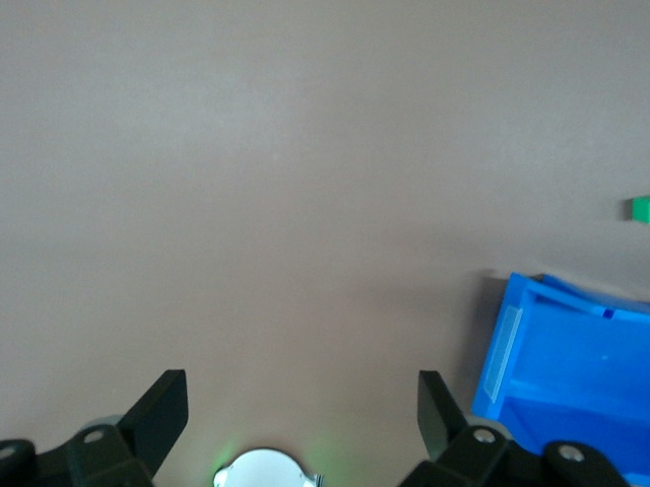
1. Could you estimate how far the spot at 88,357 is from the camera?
662 millimeters, roughly.
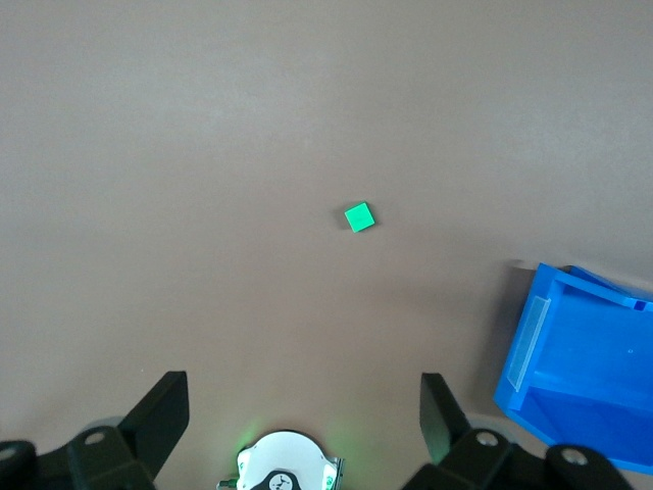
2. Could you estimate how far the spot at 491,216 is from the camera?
603 millimeters, roughly.
